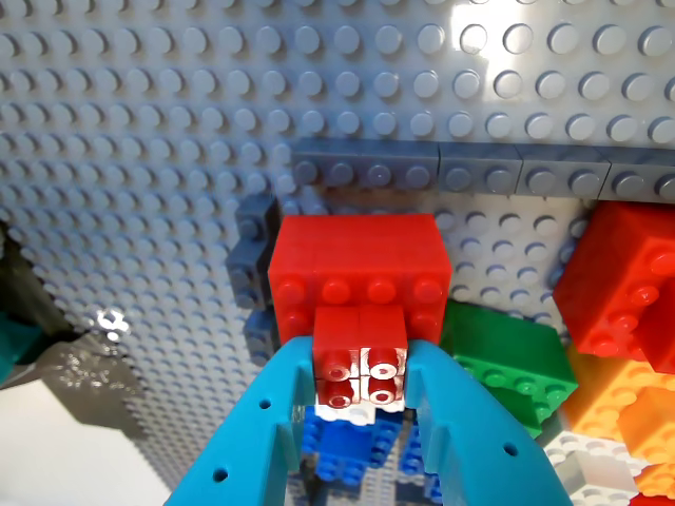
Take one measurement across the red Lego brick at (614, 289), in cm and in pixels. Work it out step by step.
Real span ≈ 3.2 cm
Endpoints: (614, 202), (614, 355)
Span in pixels = 355 - 202 = 153 px
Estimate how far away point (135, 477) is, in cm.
23.6
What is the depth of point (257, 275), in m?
0.09
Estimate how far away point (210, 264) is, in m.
0.11
